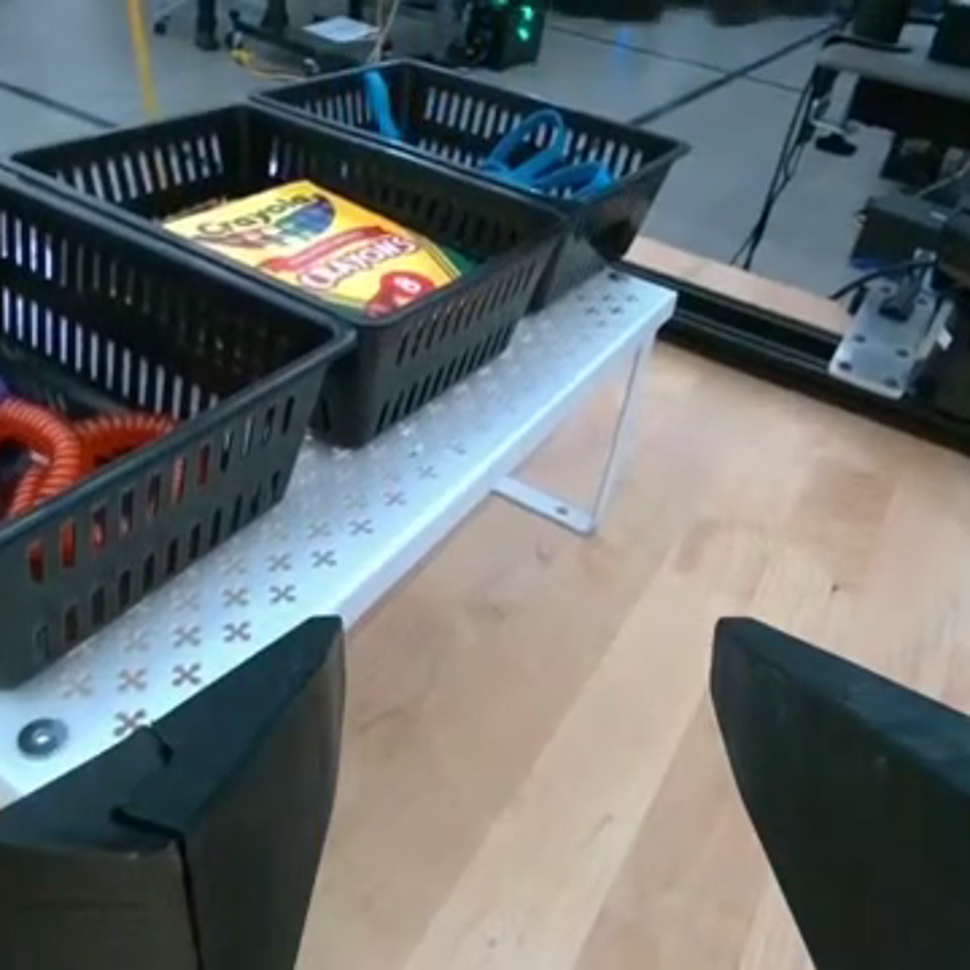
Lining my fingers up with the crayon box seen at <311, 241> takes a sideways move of 5.8 cm to the left.
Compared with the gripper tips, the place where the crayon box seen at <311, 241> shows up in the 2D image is higher.
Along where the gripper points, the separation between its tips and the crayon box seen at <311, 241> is 20.4 cm.
